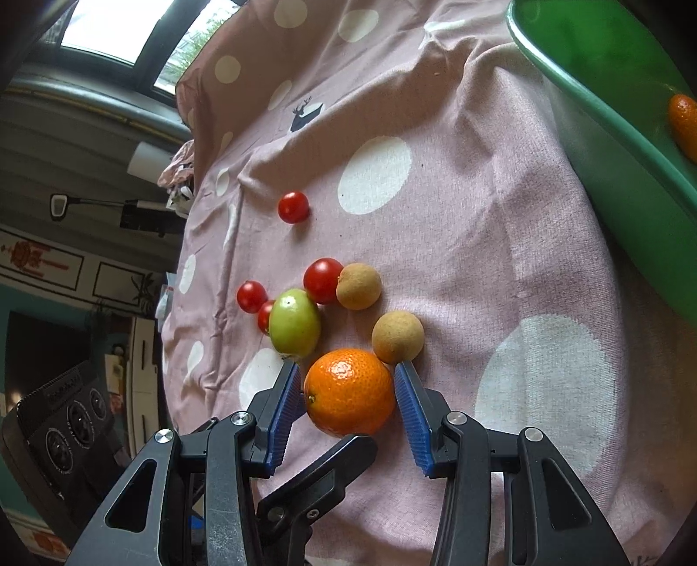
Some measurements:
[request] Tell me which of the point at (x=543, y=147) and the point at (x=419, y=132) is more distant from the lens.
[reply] The point at (x=419, y=132).
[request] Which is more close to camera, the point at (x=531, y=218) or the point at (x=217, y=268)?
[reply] The point at (x=531, y=218).
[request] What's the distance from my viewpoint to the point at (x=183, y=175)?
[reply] 56.4 centimeters.
